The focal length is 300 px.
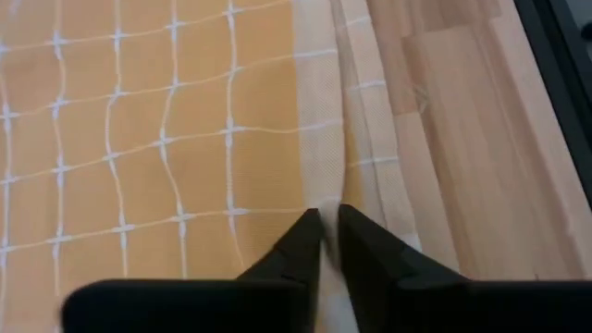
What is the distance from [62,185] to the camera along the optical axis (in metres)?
0.143

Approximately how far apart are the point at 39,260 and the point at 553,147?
23.0cm

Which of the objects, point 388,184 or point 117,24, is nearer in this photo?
point 388,184

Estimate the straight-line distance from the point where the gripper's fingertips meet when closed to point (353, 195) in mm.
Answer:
23

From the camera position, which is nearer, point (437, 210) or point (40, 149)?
point (437, 210)

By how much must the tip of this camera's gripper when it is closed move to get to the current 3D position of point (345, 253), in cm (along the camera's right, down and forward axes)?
(0.4, 0.7, -1.8)

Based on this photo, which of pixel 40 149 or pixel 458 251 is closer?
pixel 458 251

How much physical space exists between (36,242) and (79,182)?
0.033m

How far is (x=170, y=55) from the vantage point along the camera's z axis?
151 mm

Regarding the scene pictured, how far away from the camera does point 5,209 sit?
14.3 cm

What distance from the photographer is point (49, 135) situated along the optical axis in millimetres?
150

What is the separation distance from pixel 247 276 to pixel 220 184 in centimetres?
7.8

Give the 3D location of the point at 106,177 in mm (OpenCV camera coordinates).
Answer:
(-91, 4, 141)

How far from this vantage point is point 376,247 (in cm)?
7.2

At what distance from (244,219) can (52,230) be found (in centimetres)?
9.2

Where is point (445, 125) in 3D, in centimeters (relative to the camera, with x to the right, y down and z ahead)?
(6.4, -1.9, 13.0)

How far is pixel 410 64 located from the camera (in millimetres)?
137

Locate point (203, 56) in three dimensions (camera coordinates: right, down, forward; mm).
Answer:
(-47, -56, 148)

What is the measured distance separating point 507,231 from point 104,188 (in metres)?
0.177

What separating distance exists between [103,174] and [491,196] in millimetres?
173

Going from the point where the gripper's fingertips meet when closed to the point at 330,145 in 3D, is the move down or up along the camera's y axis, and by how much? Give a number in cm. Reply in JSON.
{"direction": "up", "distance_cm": 2.9}

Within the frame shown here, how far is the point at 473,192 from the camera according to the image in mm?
123

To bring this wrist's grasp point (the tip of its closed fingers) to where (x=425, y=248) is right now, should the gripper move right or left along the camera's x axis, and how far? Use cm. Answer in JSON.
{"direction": "right", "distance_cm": 4.1}

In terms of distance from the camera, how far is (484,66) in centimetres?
13.4

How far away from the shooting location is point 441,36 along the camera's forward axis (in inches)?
5.46
